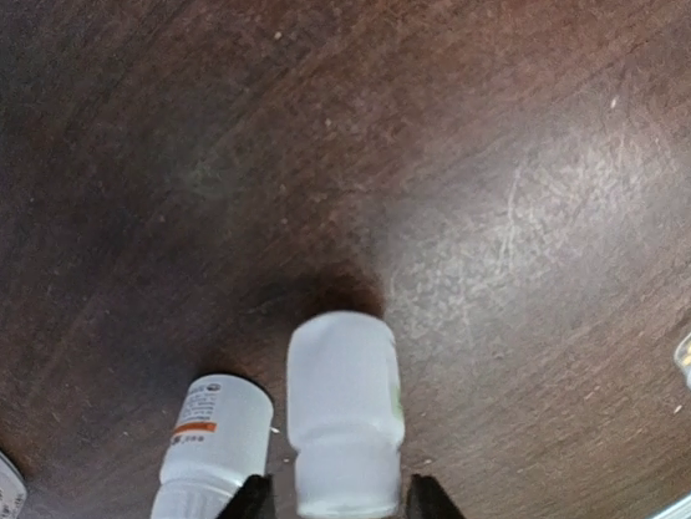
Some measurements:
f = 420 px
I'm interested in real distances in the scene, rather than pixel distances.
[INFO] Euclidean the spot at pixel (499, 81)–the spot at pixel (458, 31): 16 mm
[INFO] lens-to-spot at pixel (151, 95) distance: 95 mm
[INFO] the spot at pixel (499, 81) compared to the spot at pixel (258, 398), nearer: the spot at pixel (499, 81)
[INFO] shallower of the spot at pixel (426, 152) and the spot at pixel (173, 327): the spot at pixel (426, 152)
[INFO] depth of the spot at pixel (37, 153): 100 mm
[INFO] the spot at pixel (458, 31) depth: 88 mm
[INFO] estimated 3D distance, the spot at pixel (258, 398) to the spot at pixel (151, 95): 102 mm
